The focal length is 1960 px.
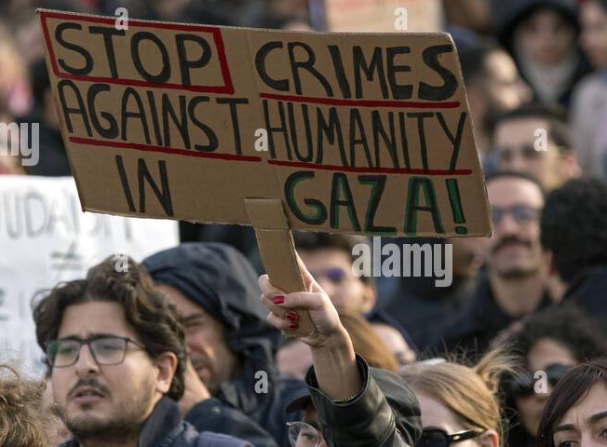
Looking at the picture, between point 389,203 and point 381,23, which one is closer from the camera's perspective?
point 389,203

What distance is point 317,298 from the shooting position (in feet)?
17.3

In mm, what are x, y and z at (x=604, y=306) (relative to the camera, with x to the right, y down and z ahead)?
(1174, 324, 7612)

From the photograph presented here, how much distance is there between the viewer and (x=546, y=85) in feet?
40.7

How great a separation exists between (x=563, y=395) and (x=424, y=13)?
6.48 m

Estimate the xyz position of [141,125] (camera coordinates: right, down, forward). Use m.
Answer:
(-0.45, -0.27, 5.52)

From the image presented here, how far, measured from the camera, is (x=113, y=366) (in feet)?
20.9

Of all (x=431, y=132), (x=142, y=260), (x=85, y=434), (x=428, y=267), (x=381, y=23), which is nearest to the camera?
(x=431, y=132)

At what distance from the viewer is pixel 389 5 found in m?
11.7

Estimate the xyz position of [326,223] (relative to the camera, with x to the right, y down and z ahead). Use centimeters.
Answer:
(6, 0, 533)

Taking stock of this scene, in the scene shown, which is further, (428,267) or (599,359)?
(428,267)

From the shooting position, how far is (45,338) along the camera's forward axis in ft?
21.4

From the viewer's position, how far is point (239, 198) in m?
5.41

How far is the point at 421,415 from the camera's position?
590 centimetres

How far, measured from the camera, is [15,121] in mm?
11310

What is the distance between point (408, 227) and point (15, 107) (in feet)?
27.9

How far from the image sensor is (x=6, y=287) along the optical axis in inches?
314

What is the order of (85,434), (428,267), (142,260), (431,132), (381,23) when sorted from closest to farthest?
(431,132)
(85,434)
(142,260)
(428,267)
(381,23)

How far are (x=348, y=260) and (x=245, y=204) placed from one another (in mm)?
3008

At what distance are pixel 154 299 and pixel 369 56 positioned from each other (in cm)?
166

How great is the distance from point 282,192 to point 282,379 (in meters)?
2.13

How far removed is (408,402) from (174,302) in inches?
62.8
